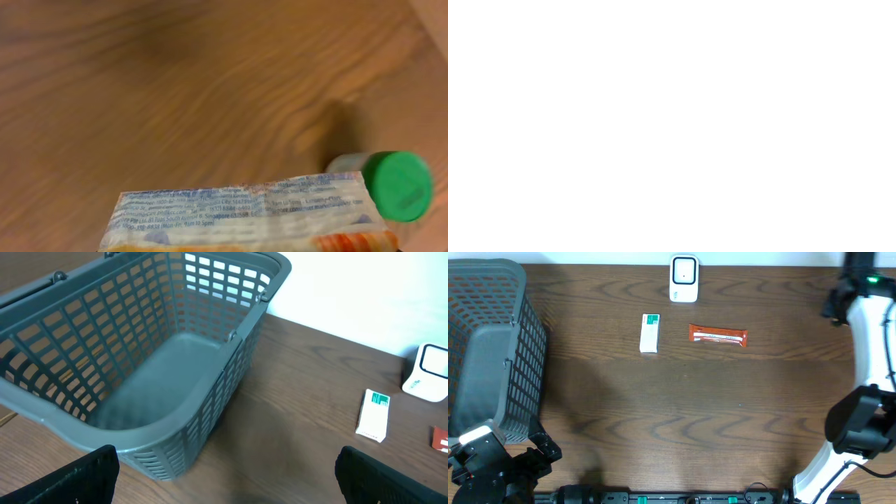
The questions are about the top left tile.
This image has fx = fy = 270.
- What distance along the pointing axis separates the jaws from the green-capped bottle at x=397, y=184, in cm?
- approx. 13.9 cm
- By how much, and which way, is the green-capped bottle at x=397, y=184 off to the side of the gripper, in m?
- right 0.151 m
